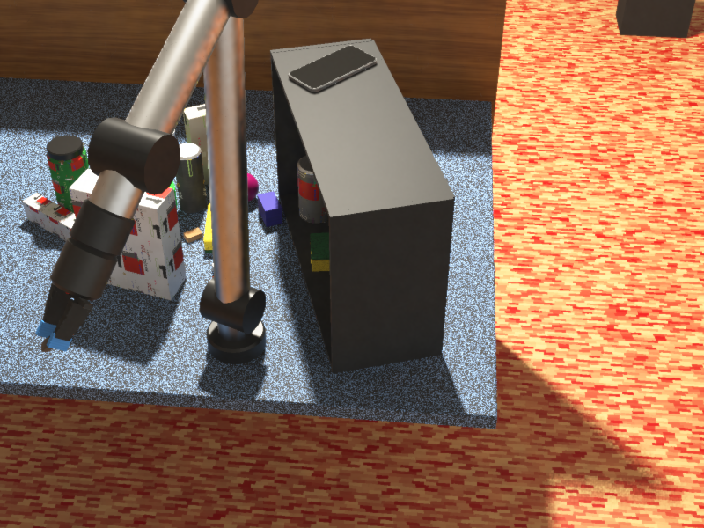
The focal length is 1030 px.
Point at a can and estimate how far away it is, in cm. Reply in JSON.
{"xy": [191, 179], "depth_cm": 195.2}
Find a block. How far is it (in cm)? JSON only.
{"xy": [193, 235], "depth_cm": 194.1}
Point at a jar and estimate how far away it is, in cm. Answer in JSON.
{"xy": [66, 165], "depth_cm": 191.2}
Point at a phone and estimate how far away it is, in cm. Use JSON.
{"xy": [332, 69], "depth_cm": 177.2}
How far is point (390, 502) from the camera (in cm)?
232.4
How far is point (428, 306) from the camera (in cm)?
164.1
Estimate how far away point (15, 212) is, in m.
2.012
